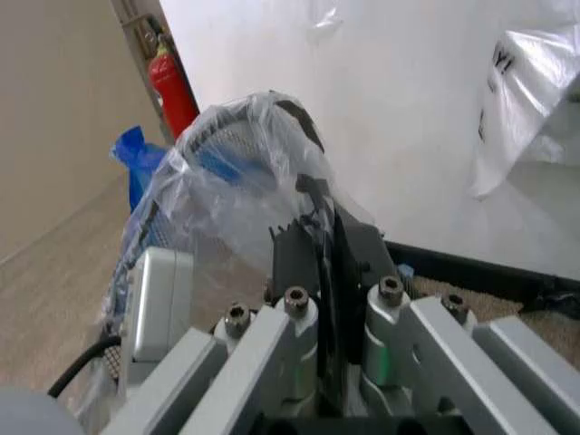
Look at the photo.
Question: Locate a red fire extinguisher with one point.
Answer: x=176, y=85

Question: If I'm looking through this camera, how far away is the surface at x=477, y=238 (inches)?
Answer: 18.8

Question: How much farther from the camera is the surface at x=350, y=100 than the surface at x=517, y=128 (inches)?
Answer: 7.6

